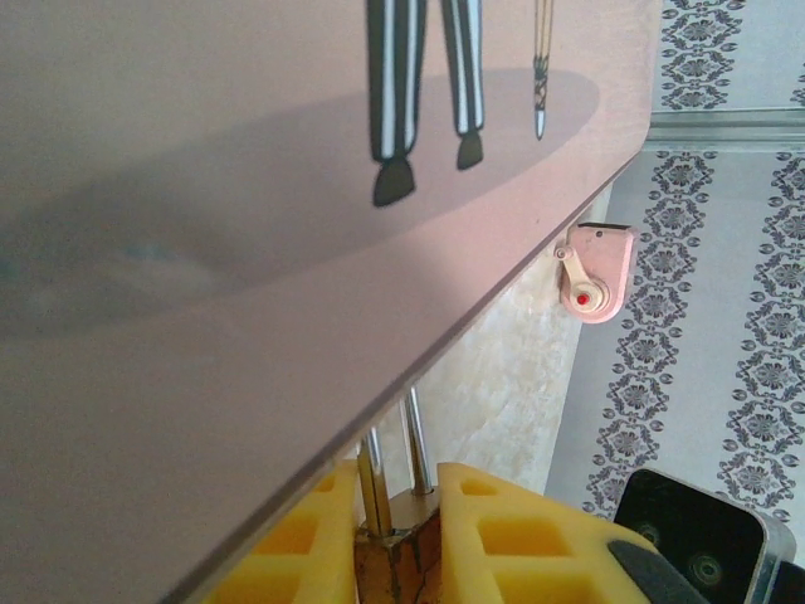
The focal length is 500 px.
(1) From fingertips to the padlock seen at x=393, y=546, what's the distance? I need it in cm.
Solution: 2.0
